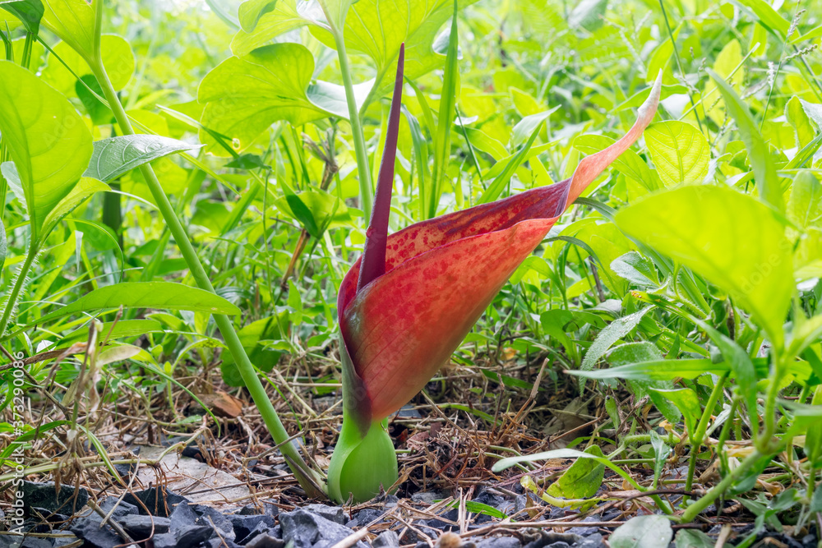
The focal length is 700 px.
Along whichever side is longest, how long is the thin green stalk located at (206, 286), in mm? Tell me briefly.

170 mm or so.

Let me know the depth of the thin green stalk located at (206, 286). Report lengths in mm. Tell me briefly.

About 224 mm.

